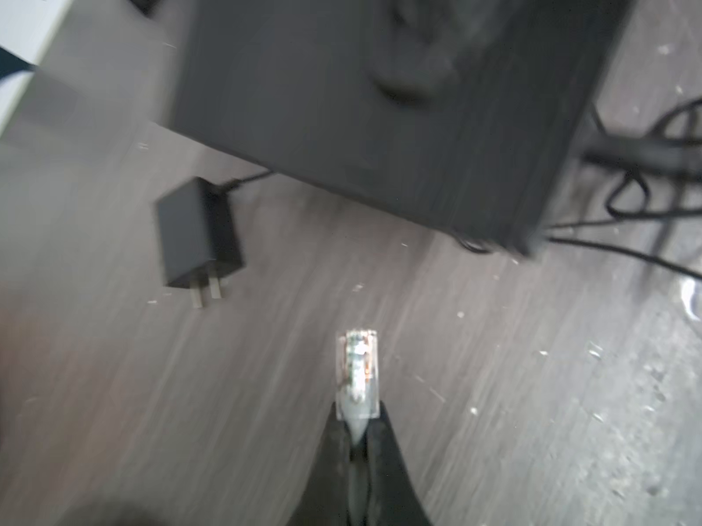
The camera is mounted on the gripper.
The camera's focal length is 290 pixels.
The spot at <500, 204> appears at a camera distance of seventy-one millimetres.
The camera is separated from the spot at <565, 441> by one hundred fourteen millimetres.
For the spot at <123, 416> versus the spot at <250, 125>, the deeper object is the spot at <123, 416>.
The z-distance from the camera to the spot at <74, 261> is two hundred twenty-seven millimetres.
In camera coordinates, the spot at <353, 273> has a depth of one hundred fifty-one millimetres.
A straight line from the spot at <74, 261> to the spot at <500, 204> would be two hundred ninety-three millimetres long.
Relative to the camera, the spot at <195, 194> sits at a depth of one hundred sixty-four millimetres.
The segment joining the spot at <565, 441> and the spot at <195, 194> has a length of two hundred two millimetres.
